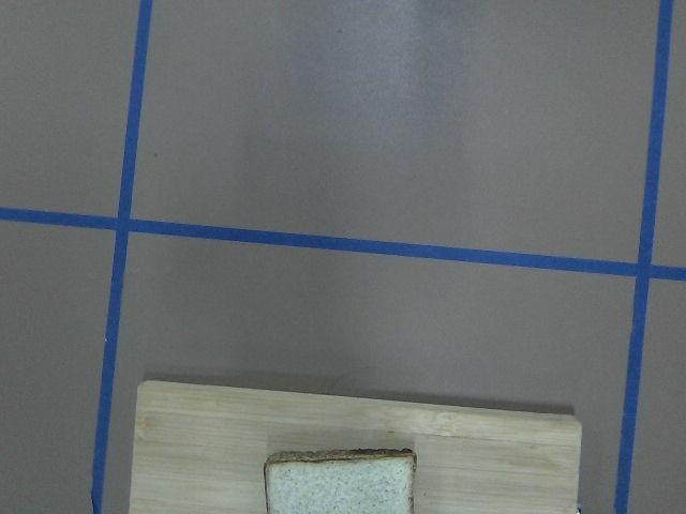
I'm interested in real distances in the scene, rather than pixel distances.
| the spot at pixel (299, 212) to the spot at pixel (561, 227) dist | 7.9 inches. |
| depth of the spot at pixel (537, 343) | 14.9 inches. |
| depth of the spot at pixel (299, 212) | 15.2 inches. |
